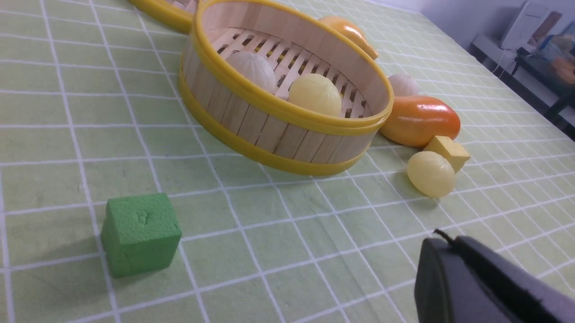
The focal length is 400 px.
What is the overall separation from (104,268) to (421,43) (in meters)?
0.757

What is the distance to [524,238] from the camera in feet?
1.488

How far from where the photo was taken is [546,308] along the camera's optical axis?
0.083 metres

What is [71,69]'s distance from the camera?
1.147 ft

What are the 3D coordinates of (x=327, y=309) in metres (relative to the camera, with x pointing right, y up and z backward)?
(0.026, -0.100, -0.285)

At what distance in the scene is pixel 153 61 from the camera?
40.7 centimetres

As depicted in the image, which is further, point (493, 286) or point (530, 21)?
point (530, 21)

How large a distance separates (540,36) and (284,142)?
1270mm

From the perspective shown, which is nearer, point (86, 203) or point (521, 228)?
point (86, 203)

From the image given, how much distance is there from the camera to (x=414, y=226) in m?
0.391

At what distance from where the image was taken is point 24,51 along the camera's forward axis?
0.341 metres

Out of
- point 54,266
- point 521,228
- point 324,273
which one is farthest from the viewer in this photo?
point 521,228

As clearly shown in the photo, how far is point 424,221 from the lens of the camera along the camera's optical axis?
401mm

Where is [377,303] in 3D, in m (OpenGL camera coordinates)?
(0.066, -0.103, -0.306)

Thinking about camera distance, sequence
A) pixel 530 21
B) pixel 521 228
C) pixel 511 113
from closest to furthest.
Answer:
pixel 521 228 → pixel 511 113 → pixel 530 21

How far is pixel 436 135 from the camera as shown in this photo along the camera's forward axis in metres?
0.478

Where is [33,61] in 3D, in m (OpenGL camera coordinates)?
(-0.213, 0.088, -0.338)

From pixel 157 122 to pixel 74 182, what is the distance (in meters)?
0.094

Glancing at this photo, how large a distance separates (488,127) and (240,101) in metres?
0.470

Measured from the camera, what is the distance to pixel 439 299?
9.0 centimetres

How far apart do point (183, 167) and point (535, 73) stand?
3.509 ft

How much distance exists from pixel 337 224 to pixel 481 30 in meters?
1.075

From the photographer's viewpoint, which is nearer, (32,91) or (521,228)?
(32,91)
